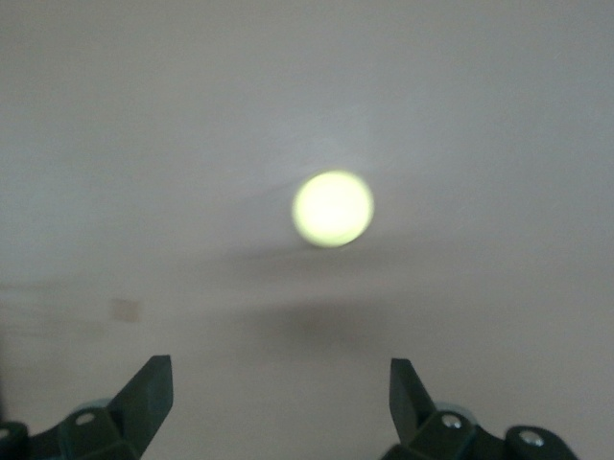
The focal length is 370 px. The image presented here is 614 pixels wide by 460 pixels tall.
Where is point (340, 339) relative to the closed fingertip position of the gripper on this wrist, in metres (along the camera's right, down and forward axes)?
(0.042, 0.050, 0.211)

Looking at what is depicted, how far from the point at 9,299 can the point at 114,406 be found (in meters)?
0.379

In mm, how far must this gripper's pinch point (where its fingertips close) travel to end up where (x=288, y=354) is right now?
226

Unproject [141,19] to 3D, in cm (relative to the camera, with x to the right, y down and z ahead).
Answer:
(-16.3, -20.6, 35.7)

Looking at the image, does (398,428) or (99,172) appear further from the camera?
(99,172)

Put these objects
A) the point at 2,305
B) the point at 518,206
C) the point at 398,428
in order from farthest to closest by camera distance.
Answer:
1. the point at 2,305
2. the point at 518,206
3. the point at 398,428

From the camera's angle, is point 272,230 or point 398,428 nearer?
point 398,428

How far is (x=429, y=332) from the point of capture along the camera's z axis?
37.0 cm

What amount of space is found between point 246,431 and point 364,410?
127mm

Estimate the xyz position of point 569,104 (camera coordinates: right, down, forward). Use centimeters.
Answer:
(24.3, -11.9, 34.4)

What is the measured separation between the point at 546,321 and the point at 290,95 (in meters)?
0.334

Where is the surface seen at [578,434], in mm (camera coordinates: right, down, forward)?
(271, 205, 370)

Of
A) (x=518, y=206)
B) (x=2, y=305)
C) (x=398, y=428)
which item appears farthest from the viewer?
(x=2, y=305)

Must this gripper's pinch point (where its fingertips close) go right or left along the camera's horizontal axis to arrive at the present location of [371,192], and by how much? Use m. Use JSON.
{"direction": "right", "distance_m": 0.071}

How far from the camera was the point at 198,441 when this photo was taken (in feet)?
1.292

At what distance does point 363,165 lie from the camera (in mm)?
359

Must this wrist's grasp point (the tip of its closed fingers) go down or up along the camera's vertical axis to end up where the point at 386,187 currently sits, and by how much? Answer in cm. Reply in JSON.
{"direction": "up", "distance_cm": 10.3}

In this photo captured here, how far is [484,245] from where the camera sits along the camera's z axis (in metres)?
0.360

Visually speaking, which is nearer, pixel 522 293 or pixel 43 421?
pixel 522 293

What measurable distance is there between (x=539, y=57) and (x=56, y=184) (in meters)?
0.488

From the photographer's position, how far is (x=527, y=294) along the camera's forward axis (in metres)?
0.361

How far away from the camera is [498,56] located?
0.343 m

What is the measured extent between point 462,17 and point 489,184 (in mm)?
157

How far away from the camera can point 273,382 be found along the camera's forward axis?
0.384 m

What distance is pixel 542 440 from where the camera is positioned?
93 millimetres

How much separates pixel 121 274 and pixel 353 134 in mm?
275

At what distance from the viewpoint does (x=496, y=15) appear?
34.0cm
